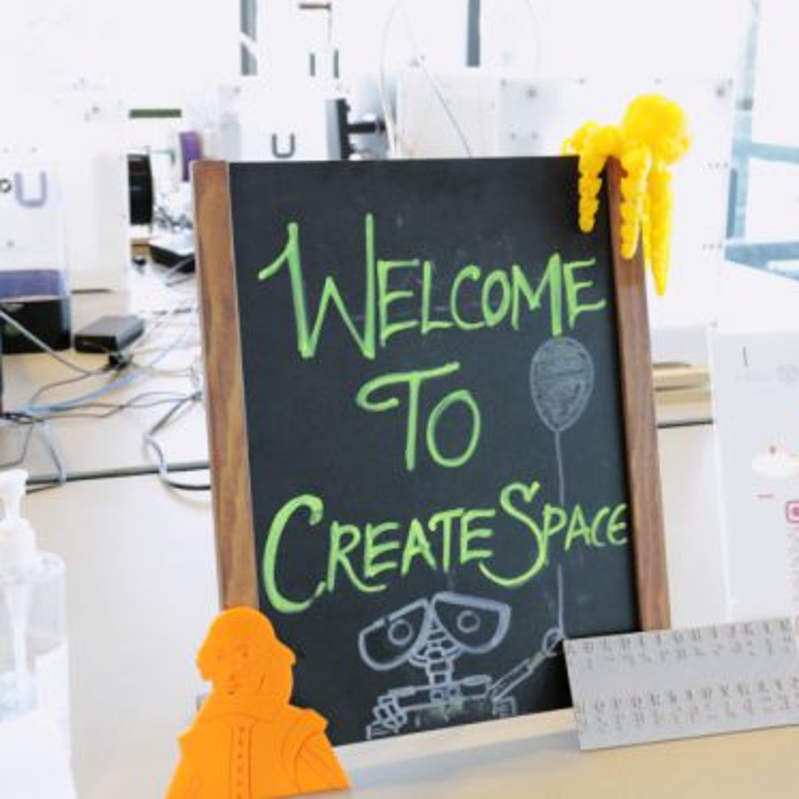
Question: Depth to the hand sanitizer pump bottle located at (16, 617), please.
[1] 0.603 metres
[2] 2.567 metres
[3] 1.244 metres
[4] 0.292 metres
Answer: [3]

